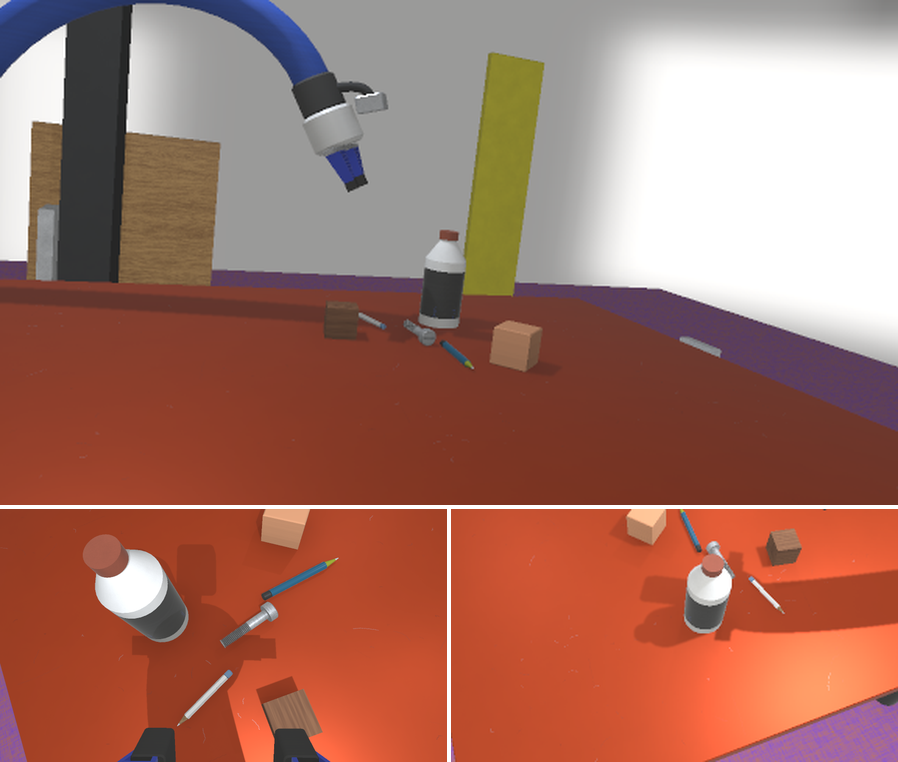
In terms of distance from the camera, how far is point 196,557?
357 mm

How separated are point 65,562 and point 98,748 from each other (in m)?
0.265

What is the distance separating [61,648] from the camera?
33.9 cm

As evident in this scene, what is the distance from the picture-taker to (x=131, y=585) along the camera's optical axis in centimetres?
21.4

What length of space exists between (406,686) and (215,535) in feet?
0.989

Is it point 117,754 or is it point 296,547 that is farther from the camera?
point 296,547

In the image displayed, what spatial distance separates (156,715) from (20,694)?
7.11 inches

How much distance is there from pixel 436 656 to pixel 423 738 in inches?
3.65

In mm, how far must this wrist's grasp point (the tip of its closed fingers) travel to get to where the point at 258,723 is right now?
204

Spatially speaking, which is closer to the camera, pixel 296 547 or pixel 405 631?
pixel 405 631

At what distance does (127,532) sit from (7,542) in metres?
0.192

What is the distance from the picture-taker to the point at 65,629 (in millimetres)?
346

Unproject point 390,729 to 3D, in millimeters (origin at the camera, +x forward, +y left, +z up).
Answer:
(275, -178, -100)

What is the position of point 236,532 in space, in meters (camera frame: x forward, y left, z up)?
(0.362, -0.018, 0.145)

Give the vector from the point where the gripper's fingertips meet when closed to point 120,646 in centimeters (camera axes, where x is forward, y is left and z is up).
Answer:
(23.4, 13.3, 2.7)

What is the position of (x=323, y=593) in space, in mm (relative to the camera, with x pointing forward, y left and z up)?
(325, -126, 53)

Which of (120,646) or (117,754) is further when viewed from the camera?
(120,646)

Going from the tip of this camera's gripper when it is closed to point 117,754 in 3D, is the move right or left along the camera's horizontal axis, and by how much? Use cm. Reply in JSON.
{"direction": "left", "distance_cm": 12.1}

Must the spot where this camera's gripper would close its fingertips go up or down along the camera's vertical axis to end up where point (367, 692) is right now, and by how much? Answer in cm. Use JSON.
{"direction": "down", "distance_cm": 2.1}

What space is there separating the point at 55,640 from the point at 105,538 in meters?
0.213

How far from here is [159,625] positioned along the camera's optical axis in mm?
276

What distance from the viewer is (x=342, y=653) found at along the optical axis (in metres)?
0.302

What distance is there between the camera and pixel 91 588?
36.0 cm

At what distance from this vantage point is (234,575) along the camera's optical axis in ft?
1.128

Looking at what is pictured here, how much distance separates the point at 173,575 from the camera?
0.353 m
